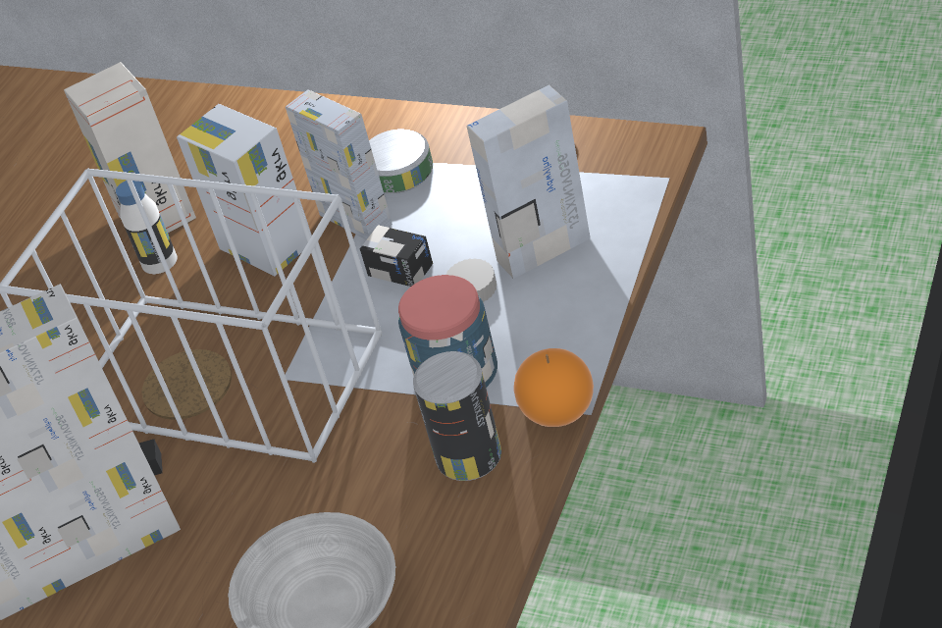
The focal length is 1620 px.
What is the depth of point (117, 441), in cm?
150.3
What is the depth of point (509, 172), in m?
1.69
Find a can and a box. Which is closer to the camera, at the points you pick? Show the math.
Can: at (401, 159), depth: about 190.7 cm
Box: at (530, 181), depth: about 170.8 cm
Comparison: 170.8 < 190.7
Answer: box
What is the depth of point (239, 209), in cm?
180.0
